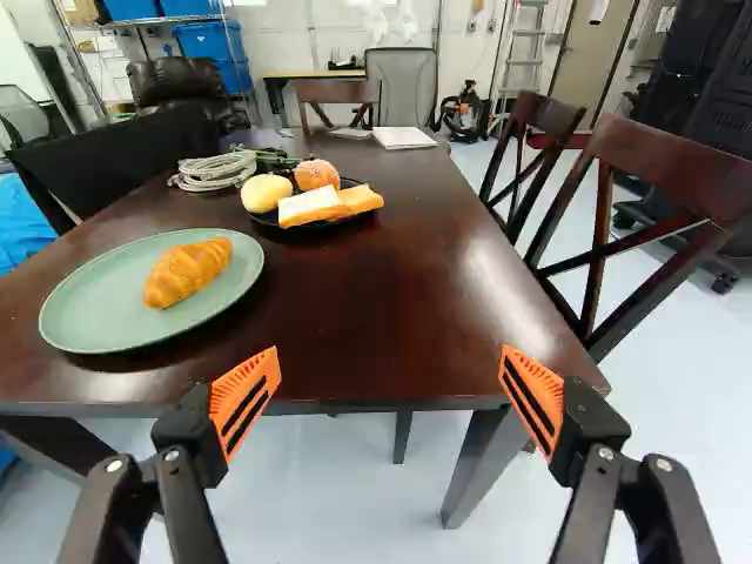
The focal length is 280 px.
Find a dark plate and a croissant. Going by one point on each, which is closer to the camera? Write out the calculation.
Dark plate: pixel (270, 220), depth ≈ 50.4 cm
Croissant: pixel (186, 269), depth ≈ 33.9 cm
Depths: 33.9 < 50.4
Closer: croissant
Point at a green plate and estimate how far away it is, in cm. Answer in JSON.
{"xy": [95, 314], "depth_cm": 31.4}
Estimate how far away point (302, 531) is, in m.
0.750
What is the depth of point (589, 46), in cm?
385.6
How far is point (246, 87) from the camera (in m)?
2.988
